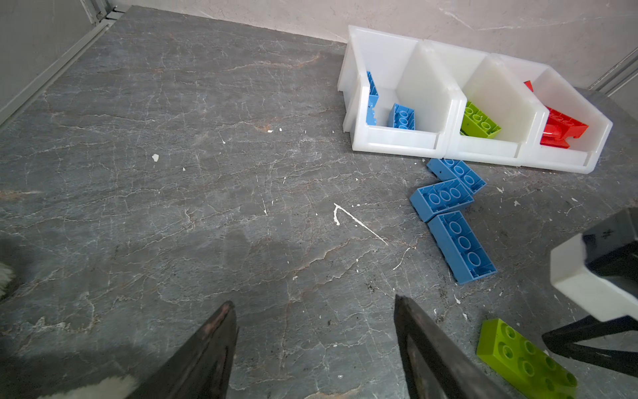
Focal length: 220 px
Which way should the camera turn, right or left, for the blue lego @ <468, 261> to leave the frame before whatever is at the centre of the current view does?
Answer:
Left
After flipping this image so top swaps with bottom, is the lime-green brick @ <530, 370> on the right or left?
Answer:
Right
